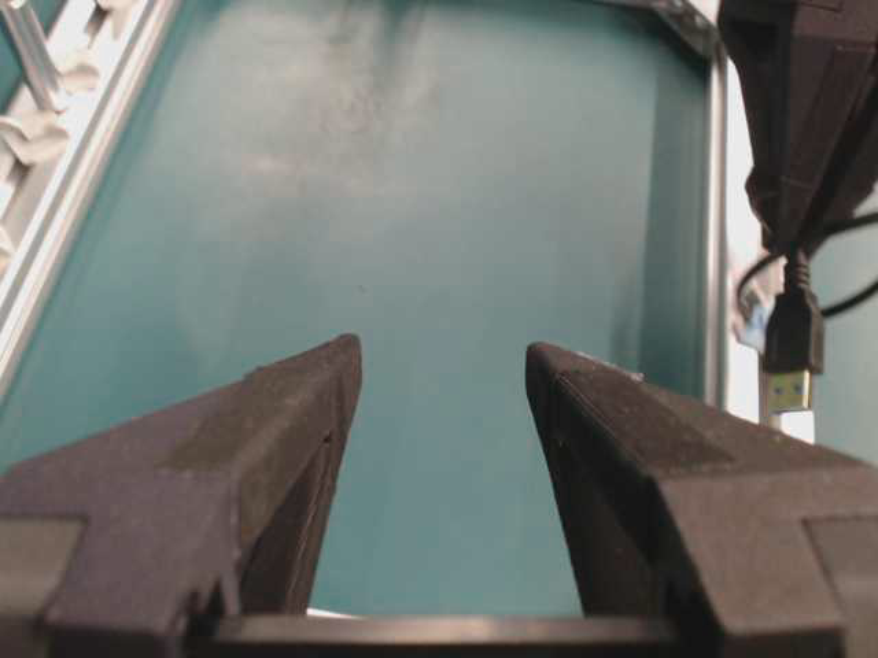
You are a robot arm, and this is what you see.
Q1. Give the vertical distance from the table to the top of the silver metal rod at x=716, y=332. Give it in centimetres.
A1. 2.0

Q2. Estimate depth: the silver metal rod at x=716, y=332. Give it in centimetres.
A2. 31.7

